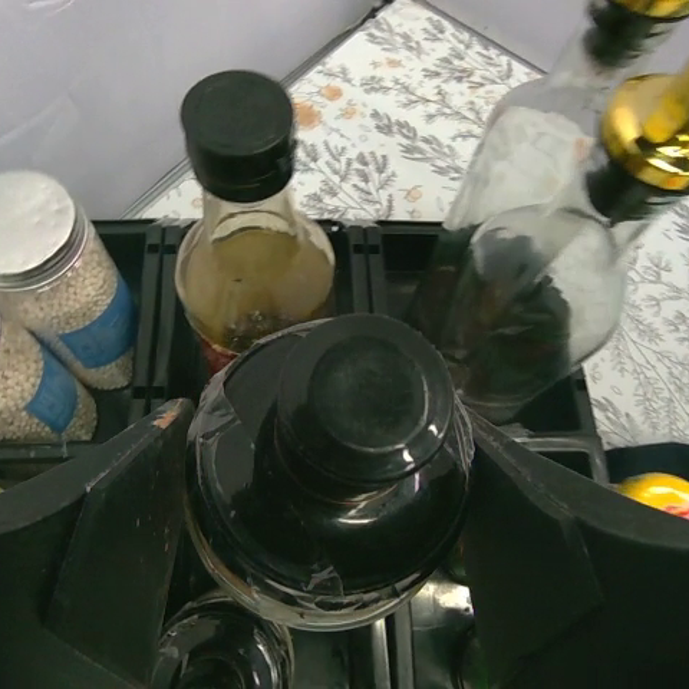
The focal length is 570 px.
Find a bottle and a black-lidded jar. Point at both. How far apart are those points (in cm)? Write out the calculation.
Bottle: at (256, 261), depth: about 20.3 cm
Black-lidded jar: at (326, 474), depth: about 9.9 cm
Offset across the image: about 5.9 cm
Depth offset = 20.3 - 9.9 = 10.4 cm
Total distance = sqrt(offset across the image^2 + depth offset^2) = sqrt(5.9^2 + 10.4^2) = 12.0 cm
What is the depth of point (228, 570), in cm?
12.0
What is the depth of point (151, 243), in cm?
33.1
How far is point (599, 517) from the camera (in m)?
0.076
